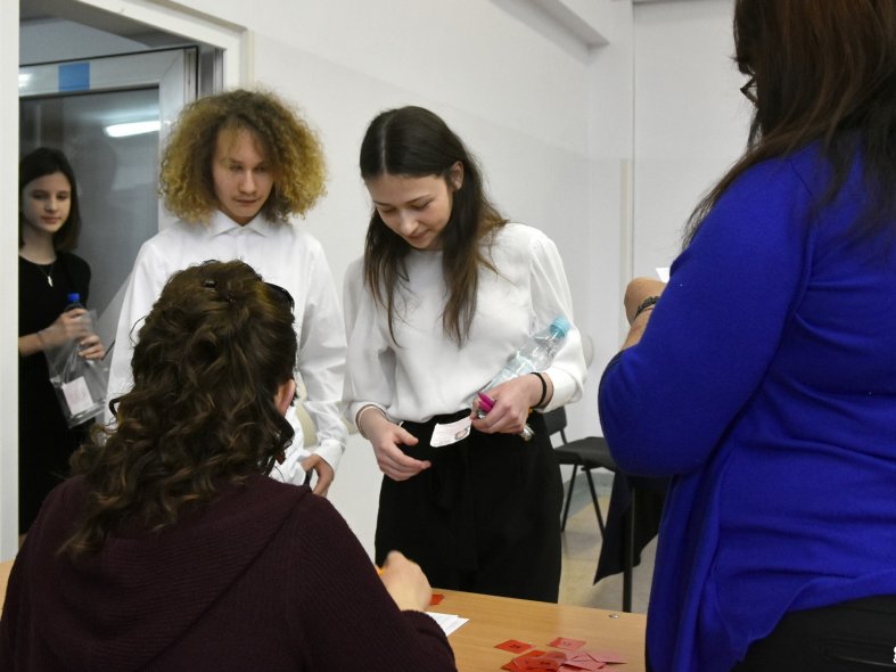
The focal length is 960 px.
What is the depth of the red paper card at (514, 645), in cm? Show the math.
Opposite edges: (494, 647), (533, 647)
True size ≈ 6.2 cm
Apparent size = 533 − 494 = 39 px
Distance = focal length × true size / apparent size = 960 × 6.2 / 39 = 152.6 cm
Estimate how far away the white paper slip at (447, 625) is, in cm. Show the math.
Opposite edges: (426, 612), (468, 620)
True size ≈ 7.3 cm
Apparent size = √((468 − 426)² + (620 − 612)²) = 43 px
Distance = focal length × true size / apparent size = 960 × 7.3 / 43 = 163.0 cm
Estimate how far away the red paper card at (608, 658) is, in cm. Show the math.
Opposite edges: (590, 656), (624, 660)
True size ≈ 5.2 cm
Apparent size = √((624 − 590)² + (660 − 656)²) = 34 px
Distance = focal length × true size / apparent size = 960 × 5.2 / 34 = 146.8 cm
